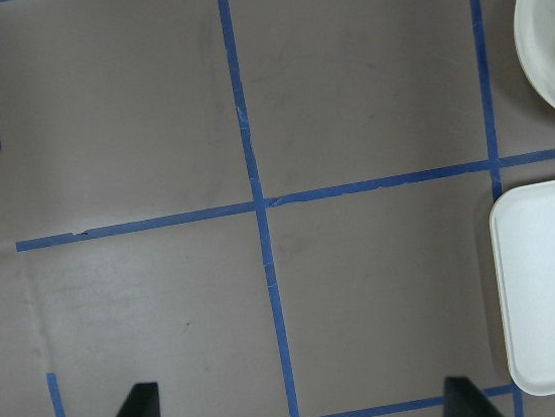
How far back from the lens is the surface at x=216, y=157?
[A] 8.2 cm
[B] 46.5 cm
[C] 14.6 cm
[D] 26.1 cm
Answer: [B] 46.5 cm
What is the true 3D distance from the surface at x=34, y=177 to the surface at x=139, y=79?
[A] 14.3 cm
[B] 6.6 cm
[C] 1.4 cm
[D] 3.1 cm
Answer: [A] 14.3 cm
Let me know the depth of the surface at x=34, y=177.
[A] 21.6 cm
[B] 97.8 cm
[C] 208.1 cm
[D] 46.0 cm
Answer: [D] 46.0 cm
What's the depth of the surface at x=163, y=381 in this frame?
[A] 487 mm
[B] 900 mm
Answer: [A] 487 mm
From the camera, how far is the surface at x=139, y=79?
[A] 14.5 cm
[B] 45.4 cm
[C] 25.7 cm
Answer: [B] 45.4 cm
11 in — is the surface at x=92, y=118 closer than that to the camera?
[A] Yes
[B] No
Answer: [B] No
